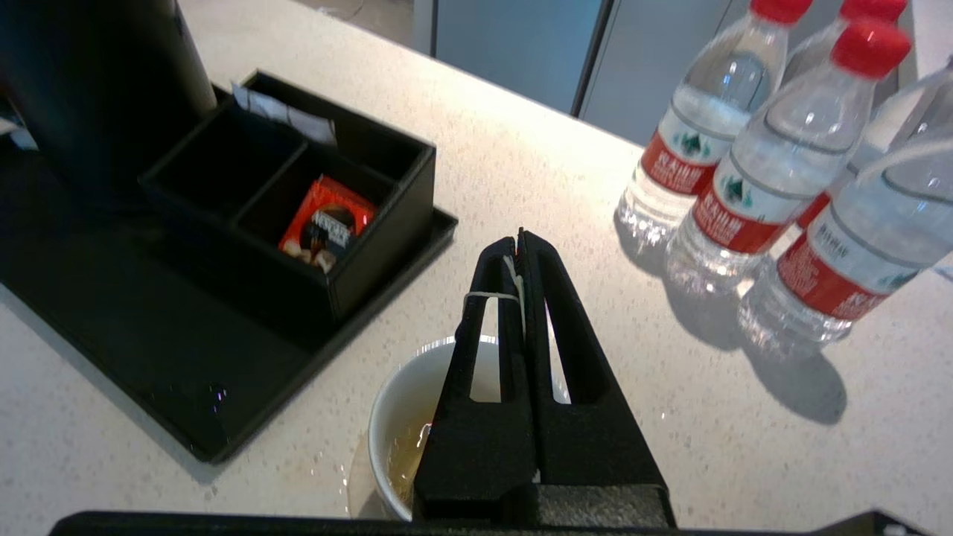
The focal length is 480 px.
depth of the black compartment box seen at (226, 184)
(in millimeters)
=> Roughly 385 millimeters
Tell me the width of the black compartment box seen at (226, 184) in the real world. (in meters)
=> Roughly 0.181 meters
